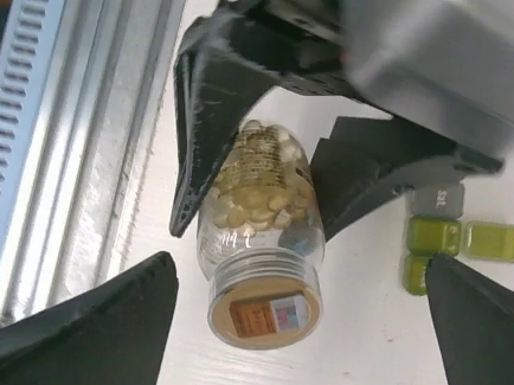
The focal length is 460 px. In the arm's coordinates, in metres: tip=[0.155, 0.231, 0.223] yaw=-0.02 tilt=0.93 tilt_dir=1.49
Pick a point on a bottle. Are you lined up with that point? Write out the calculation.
Bottle: pixel (259, 223)
Where the gripper would land, going straight down: (301, 261)
Offset right in the image: about -0.014 m
Offset up in the image: about 0.013 m
Image right, in the arm's axes = (cos(yaw), sin(yaw)) = (cos(-0.02), sin(-0.02)) = (1.000, -0.020)
Image up, in the arm's axes = (-sin(yaw), cos(yaw)) = (0.020, 1.000)
Move = offset right * image right + offset up * image up = -0.014 * (1.000, -0.020) + 0.013 * (0.020, 1.000) = (-0.014, 0.013) m
Target = tip + move = (0.155, 0.231) + (-0.014, 0.013) = (0.141, 0.244) m
Length of the move = sqrt((-0.014)^2 + 0.013^2) = 0.019 m
Lined up (within 0.02 m)? 0.019 < 0.02, so yes
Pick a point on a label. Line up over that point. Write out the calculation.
Label: pixel (256, 318)
Where the gripper would land, going straight down: (301, 261)
Offset right in the image: about -0.015 m
Offset up in the image: about -0.019 m
Image right, in the arm's axes = (cos(yaw), sin(yaw)) = (cos(-0.02), sin(-0.02)) = (1.000, -0.020)
Image up, in the arm's axes = (-sin(yaw), cos(yaw)) = (0.020, 1.000)
Move = offset right * image right + offset up * image up = -0.015 * (1.000, -0.020) + (-0.019) * (0.020, 1.000) = (-0.015, -0.019) m
Target = tip + move = (0.155, 0.231) + (-0.015, -0.019) = (0.140, 0.212) m
Length of the move = sqrt((-0.015)^2 + (-0.019)^2) = 0.024 m
Lined up before moving (within 0.02 m)? 0.024 >= 0.02, so no
